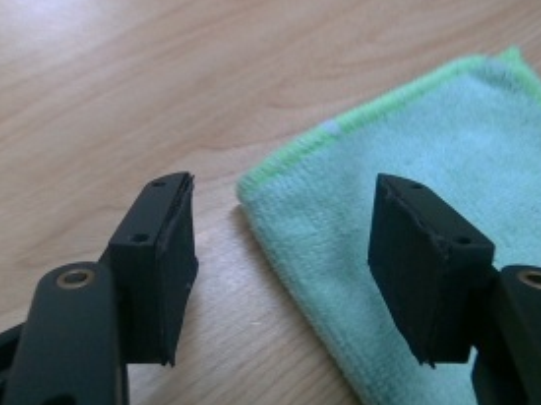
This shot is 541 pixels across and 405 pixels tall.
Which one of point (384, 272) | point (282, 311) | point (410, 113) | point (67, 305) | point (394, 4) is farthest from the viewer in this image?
point (394, 4)

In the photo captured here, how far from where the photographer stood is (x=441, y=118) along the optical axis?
5.68 inches

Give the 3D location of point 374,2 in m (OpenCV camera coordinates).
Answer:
(0.043, -0.084, 0.182)

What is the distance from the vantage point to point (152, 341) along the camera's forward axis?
0.076 m

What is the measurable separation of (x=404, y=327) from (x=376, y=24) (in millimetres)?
133

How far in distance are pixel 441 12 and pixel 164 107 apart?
125mm

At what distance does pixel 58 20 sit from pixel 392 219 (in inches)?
5.54

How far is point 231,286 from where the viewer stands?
0.119 meters

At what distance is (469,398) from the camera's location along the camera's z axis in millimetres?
100

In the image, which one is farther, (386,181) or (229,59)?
(229,59)

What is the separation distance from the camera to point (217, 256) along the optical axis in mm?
123

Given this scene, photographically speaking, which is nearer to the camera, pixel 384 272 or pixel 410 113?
pixel 384 272

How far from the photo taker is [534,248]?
0.123 meters

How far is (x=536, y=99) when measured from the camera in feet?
0.511

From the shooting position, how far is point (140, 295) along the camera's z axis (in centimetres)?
7.5

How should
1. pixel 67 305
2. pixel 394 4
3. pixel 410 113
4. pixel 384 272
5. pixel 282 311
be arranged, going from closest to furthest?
pixel 67 305 < pixel 384 272 < pixel 282 311 < pixel 410 113 < pixel 394 4

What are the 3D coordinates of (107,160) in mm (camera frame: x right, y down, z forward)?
(-51, -13, 132)

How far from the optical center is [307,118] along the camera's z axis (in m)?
0.149

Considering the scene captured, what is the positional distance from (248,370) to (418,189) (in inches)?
2.45

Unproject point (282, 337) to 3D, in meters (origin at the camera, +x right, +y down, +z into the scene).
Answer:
(0.003, 0.037, 0.115)

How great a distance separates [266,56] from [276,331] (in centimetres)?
10.0

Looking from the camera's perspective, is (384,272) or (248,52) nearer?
(384,272)

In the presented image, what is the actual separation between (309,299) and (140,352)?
0.045 meters
